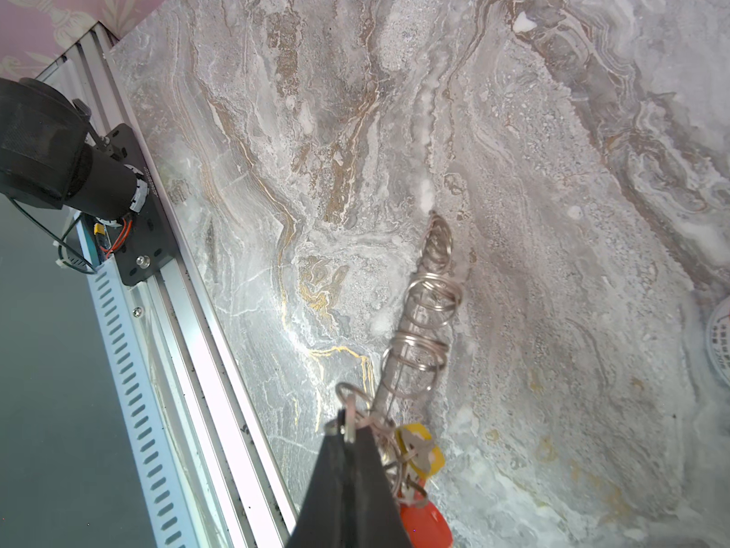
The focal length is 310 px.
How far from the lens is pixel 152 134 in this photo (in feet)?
1.197

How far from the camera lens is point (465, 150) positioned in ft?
0.910

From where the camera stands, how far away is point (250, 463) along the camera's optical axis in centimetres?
26.5

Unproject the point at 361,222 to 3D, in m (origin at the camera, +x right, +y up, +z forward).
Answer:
(-0.004, 0.045, 0.285)

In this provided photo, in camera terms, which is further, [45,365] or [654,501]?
[45,365]

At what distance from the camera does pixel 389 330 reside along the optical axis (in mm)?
261

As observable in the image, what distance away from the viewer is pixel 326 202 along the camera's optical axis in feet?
0.971

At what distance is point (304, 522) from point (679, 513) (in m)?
0.267

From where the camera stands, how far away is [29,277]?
361 millimetres

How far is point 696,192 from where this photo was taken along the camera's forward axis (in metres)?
0.236

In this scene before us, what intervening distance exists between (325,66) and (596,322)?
0.336 metres

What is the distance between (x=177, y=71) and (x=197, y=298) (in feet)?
0.937

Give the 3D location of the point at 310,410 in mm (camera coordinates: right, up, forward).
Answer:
(-47, -108, 262)

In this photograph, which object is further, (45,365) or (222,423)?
(45,365)

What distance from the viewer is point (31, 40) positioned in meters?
0.416

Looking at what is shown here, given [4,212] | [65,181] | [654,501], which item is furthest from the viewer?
[4,212]

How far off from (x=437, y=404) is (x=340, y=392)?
77mm

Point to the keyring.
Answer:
[421, 327]
